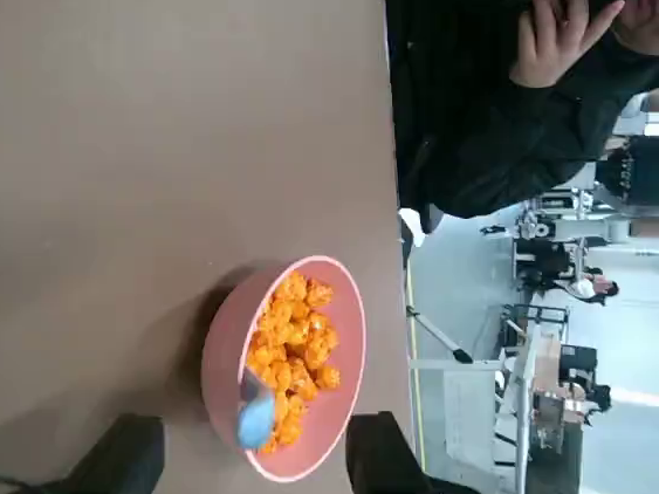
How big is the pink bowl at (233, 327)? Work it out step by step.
True size ≈ 12.2 cm
Edge pixels: (283, 266), (283, 482)
Apparent size = 482 − 266 = 216 px
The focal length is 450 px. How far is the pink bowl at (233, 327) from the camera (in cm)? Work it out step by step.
Depth = focal length × true size ÷ apparent size = 450 × 12.2 ÷ 216 = 25.4 cm
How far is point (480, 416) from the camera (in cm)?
239.2
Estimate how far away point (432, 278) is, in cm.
315.9
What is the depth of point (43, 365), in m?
0.20
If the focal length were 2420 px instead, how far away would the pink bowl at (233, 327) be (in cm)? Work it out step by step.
Depth = focal length × true size ÷ apparent size = 2420 × 12.2 ÷ 216 = 136.7 cm
